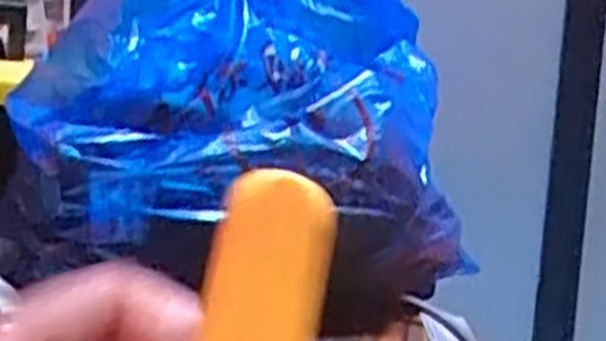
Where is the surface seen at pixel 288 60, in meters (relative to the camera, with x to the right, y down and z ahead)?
(-0.009, -0.070, 0.638)

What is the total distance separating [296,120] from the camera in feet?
1.94

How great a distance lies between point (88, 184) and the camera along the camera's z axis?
1.872ft

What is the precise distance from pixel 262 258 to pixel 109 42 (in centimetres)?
49.1

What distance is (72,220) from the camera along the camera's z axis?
22.92 inches

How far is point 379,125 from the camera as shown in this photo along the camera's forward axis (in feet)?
1.97

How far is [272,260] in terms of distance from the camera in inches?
6.72

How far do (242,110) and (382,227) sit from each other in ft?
0.36

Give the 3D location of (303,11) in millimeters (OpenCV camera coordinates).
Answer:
(0, -115, 721)

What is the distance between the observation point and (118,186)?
0.57 metres

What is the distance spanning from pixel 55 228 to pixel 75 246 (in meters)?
0.02

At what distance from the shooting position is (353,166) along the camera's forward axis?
590mm

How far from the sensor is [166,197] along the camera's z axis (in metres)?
0.57

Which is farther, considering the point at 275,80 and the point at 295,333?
the point at 275,80

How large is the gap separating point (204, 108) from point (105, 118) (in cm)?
6.0

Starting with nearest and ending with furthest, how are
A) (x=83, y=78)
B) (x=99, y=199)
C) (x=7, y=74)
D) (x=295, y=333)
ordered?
(x=295, y=333) < (x=99, y=199) < (x=83, y=78) < (x=7, y=74)

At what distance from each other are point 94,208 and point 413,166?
0.20 metres

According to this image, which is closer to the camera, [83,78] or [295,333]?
[295,333]

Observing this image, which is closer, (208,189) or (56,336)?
(56,336)

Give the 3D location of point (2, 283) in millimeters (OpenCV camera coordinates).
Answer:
(-176, 66, 590)

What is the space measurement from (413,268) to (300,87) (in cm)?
13.5

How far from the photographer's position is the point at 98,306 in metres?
0.18

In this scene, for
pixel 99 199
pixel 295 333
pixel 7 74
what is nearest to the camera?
pixel 295 333
